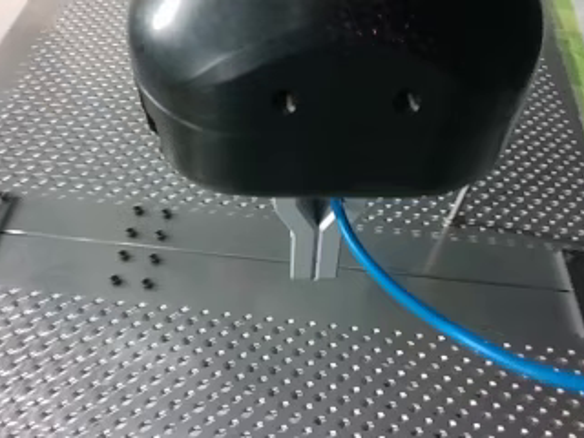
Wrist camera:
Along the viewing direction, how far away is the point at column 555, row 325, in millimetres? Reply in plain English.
Seen from the camera, the point at column 555, row 325 lies at a depth of 535 millimetres.
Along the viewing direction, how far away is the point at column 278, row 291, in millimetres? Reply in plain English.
Seen from the camera, the point at column 278, row 291 lies at a depth of 534 millimetres.
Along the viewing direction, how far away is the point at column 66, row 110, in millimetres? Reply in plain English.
Seen from the camera, the point at column 66, row 110 lies at a depth of 680 millimetres.
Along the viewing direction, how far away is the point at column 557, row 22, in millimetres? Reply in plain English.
Seen from the camera, the point at column 557, row 22 lies at a depth of 908 millimetres.
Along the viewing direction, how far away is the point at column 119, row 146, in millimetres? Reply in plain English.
Seen from the camera, the point at column 119, row 146 lies at a depth of 647 millimetres.
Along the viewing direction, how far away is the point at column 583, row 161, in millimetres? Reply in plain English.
Seen from the camera, the point at column 583, row 161 lies at a depth of 693 millimetres.
